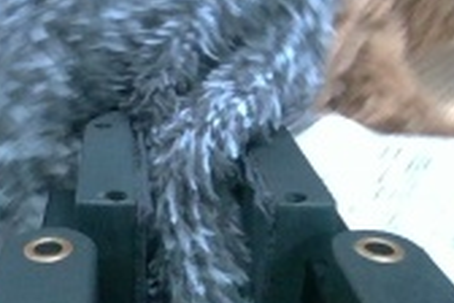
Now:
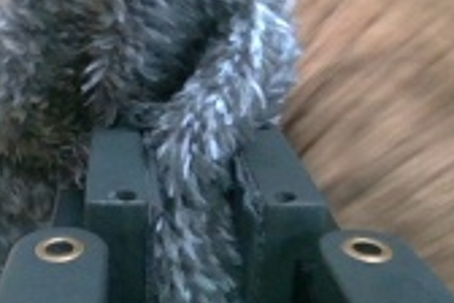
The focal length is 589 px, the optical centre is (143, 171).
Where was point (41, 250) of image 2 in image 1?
on the gripper
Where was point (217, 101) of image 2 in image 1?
moved
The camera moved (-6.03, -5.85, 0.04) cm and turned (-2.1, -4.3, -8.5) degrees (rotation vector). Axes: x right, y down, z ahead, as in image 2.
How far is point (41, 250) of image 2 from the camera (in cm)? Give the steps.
Match in image 1: it moves with the camera, so can't triangulate
Depth by eye ≈ 7.5 cm
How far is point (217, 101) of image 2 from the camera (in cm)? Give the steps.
Match in image 1: it moved, so can't triangulate
Depth by eye ≈ 9.2 cm
